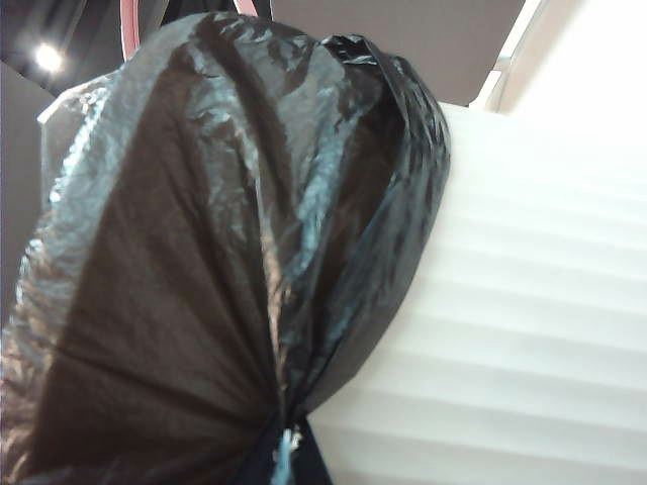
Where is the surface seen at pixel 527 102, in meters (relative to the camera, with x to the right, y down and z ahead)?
(0.244, -0.171, 0.569)

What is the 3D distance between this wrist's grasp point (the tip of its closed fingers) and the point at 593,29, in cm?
47.1

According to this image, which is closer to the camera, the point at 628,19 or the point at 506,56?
the point at 628,19

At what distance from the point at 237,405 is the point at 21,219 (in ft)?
8.975

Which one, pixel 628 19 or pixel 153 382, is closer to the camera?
pixel 153 382

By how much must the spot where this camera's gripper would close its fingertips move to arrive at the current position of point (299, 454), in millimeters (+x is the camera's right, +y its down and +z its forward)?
(4, 0, -14)

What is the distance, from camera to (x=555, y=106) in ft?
1.582

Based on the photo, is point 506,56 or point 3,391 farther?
point 506,56

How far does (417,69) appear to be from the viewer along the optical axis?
704 mm

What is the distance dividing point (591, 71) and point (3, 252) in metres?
2.580

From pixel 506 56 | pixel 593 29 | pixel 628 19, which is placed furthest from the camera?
pixel 506 56

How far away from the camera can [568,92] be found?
456 millimetres

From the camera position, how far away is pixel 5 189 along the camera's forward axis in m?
2.255

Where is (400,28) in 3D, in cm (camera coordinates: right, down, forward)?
(9.8, -29.1, 63.3)

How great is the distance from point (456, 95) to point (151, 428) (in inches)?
29.79

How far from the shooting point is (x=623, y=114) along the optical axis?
1.152 feet

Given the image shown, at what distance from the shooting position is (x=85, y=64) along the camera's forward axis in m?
3.158

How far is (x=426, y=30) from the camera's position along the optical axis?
2.074 feet

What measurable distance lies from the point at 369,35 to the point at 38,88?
2480 mm

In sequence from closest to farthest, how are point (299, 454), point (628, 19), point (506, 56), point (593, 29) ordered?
point (299, 454)
point (628, 19)
point (593, 29)
point (506, 56)

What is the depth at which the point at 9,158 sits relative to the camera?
2.277 metres

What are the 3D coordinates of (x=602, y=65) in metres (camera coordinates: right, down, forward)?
(0.234, -0.151, 0.396)

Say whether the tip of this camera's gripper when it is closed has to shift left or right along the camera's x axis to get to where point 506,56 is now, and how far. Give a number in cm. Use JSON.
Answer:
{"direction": "right", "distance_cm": 26.3}

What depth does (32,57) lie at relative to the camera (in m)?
2.516
